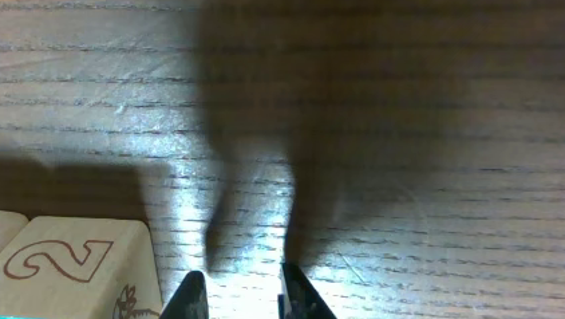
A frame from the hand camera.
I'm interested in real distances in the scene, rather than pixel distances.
The distance of point (2, 152) from point (226, 299) is about 0.06 m.
Point (502, 262) and point (419, 146) sit about 0.03 m from each other.
The estimated depth of point (502, 262) from the camera is 0.10 m.
The camera is separated from point (2, 152) by 0.09 m.
The distance between the lens and point (419, 146) is 0.09 m.
